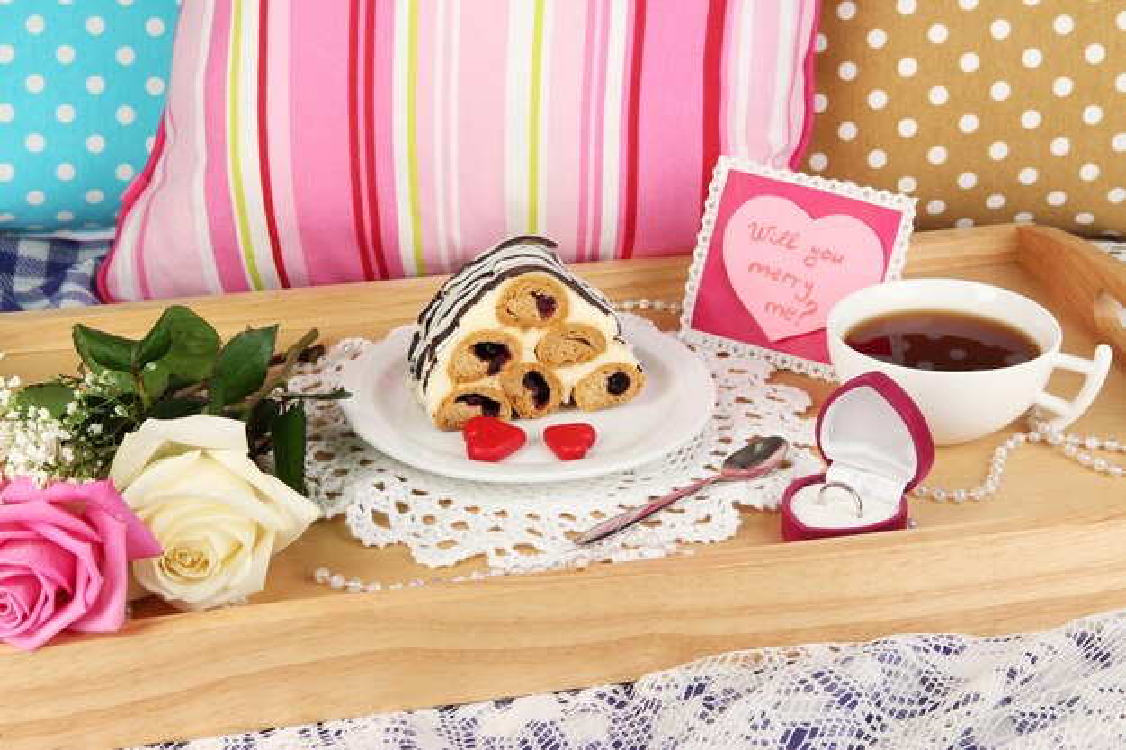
Prompt: What is the direct line distance between the white teacup at <974, 387> and the white lace doily at <551, 506>? Reply in plain English.
Response: About 0.214 metres.

Prompt: I'd like the distance from the camera to the white teacup at <974, 387>. Reply in plain English.
Response: Its depth is about 1.019 metres.

Prompt: Along the viewing direction, how far away is the sliced pastry roll at <518, 340>? Reply in plain English.
Response: I'd estimate 1.072 metres.

Prompt: Which one is closer to the lens, the pink card at <786, 259> or the spot at <69, 166>, in this image? Reply in plain English.
Response: The pink card at <786, 259>, it seems.

Prompt: how far between the spot at <700, 581> and the white plate at <535, 461>
Reply in plain English.
Response: 0.146 metres

Prompt: How far apart are the sliced pastry roll at <518, 340> and the pink card at <786, 259> in real space, point to point? Reply in plain English.
Response: I'd say 0.168 metres.

Prompt: Checking: how far is the white lace doily at <551, 506> from my camera right now? Reply in plain English.
Response: Looks like 1.011 metres.

Prompt: camera to the white plate at <535, 461> distance pls
Reply in plain English.
Response: It's about 1.037 metres away.

